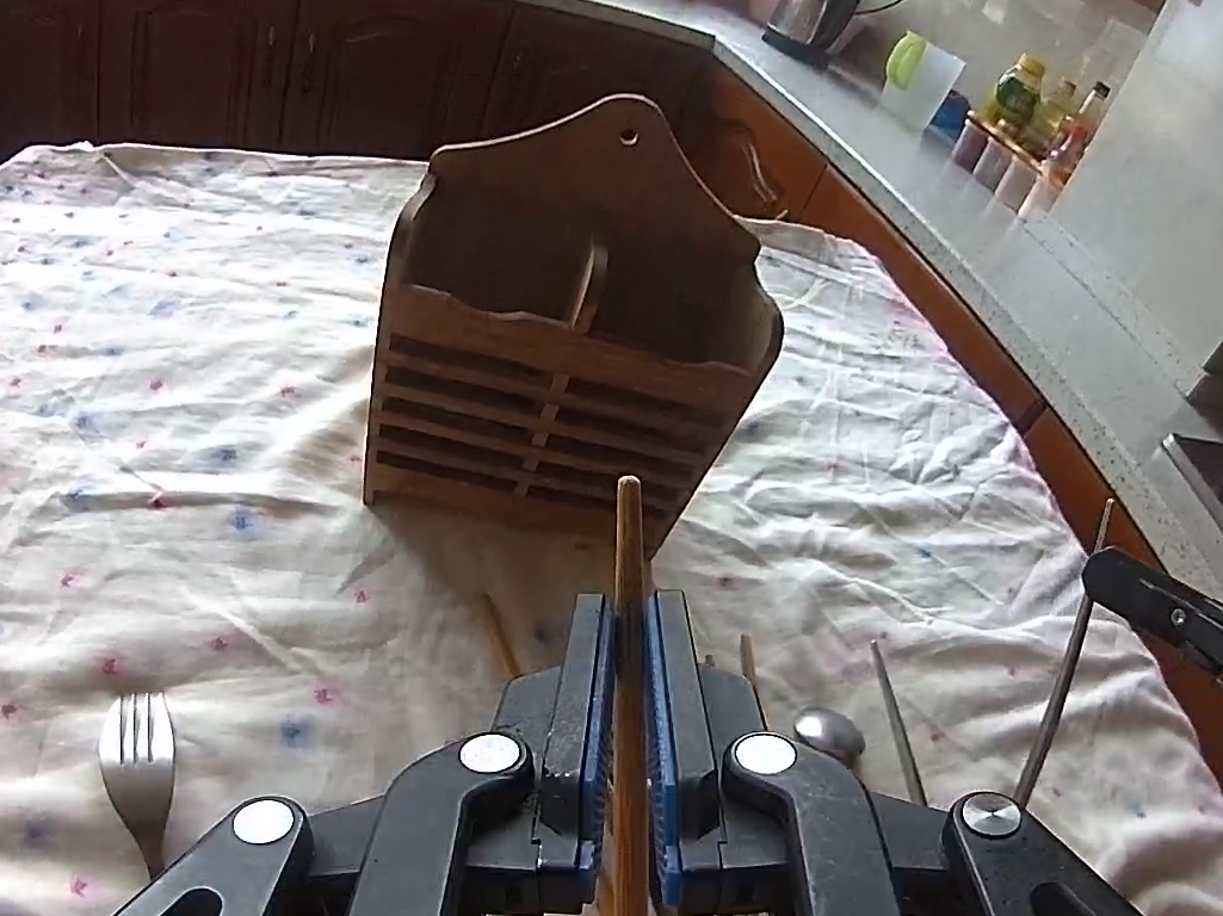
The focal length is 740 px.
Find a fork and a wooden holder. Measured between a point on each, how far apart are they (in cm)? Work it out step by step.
Fork: pixel (135, 738), depth ≈ 20.1 cm
Wooden holder: pixel (580, 325), depth ≈ 26.0 cm
Gap across the image ≈ 21.3 cm
Depth gap = 26.0 − 20.1 = 5.9 cm
Distance = √(gap across the image² + depth gap²) = √(21.3² + 5.9²) = 22.1 cm
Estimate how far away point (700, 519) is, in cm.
38.3
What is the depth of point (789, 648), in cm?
33.7
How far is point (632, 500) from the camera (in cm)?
13.9
